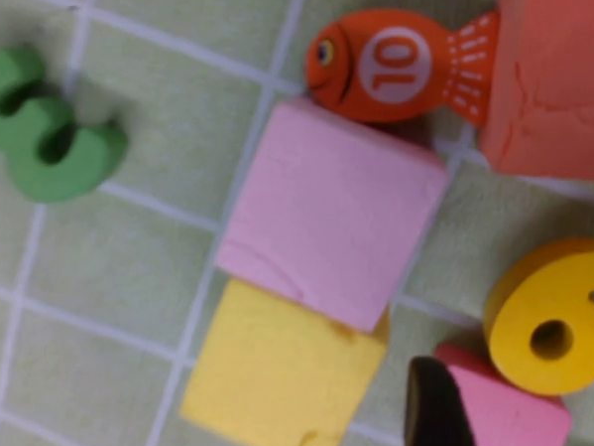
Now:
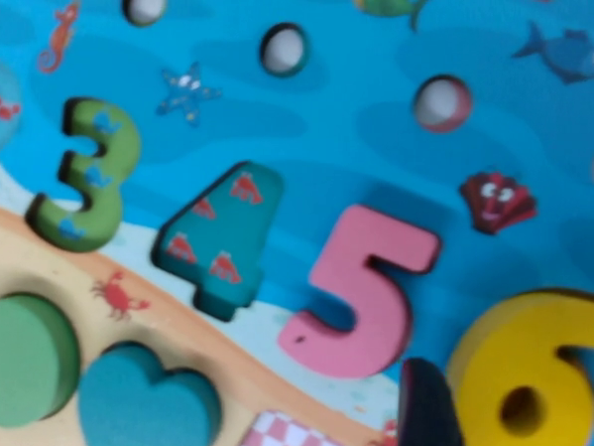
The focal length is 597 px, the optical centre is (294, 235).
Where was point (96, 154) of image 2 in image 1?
out of view
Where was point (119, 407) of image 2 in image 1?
out of view
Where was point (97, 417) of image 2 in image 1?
out of view
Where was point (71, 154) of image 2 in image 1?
out of view
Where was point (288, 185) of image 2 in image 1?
out of view
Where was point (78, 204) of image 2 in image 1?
out of view
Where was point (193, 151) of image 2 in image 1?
out of view
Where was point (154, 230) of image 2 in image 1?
out of view
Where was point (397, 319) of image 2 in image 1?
out of view
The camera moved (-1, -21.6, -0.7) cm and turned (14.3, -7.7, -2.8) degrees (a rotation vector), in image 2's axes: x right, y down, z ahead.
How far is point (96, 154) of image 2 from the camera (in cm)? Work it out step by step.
Same point in image 1: out of view, so can't triangulate
Depth: about 17.4 cm
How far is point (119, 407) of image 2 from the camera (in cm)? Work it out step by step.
Same point in image 1: out of view, so can't triangulate
Depth: about 16.3 cm
